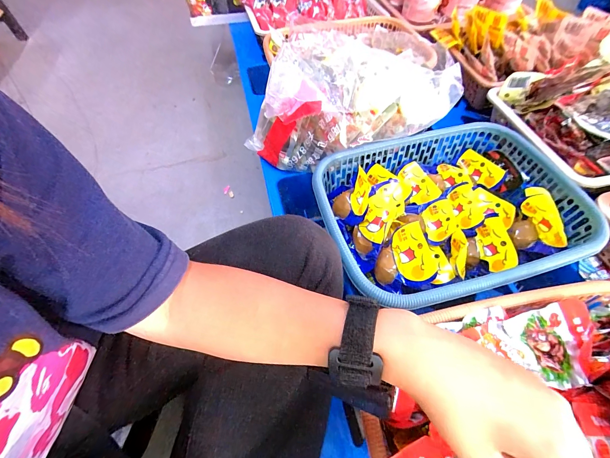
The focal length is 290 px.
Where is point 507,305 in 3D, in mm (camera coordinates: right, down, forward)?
(214, 81, 301)

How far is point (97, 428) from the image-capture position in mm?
328

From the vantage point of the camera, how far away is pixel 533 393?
168 mm

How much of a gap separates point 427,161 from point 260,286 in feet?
1.270

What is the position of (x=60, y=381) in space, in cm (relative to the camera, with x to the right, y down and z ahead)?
(-17.2, 10.7, 20.1)

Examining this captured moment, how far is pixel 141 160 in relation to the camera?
2.416ft

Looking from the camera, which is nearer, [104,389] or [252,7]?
[104,389]

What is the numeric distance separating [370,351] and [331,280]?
101mm

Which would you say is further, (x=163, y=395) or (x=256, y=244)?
(x=163, y=395)

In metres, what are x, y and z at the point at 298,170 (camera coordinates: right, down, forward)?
(-0.012, -0.105, 0.515)

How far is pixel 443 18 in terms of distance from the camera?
711 mm

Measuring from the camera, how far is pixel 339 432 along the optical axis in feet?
1.035

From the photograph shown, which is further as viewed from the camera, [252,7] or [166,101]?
[166,101]

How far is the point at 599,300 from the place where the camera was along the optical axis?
1.050 ft

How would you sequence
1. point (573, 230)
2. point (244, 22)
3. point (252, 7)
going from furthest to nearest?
point (244, 22), point (252, 7), point (573, 230)

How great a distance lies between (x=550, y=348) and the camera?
0.274 meters

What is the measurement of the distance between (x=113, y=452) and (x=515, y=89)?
818mm

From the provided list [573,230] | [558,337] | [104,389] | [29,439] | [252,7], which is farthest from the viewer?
[252,7]

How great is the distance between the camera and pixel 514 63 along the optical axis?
57.8 cm

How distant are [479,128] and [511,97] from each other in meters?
0.126

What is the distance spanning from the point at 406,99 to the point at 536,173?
233 mm

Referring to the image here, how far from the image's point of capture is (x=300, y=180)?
0.512m

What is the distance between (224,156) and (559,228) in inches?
27.04
